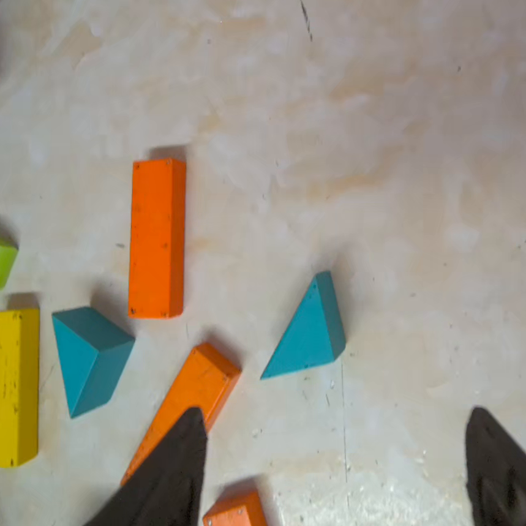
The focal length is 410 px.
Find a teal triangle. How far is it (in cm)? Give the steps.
Position in the image: (307, 331)
Endpoints: (290, 322), (343, 350)
Span in the image = sqrt((343 - 290)^2 + (350 - 322)^2) = 60 px
Actual span ≈ 3.1 cm
Depth = focal length * actual span / span in the image = 410 * 3.1 / 60 = 21.2 cm
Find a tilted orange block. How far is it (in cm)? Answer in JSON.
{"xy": [206, 382], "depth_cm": 23.3}
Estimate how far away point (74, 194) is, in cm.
28.4
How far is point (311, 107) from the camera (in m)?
0.249
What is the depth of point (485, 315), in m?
0.213
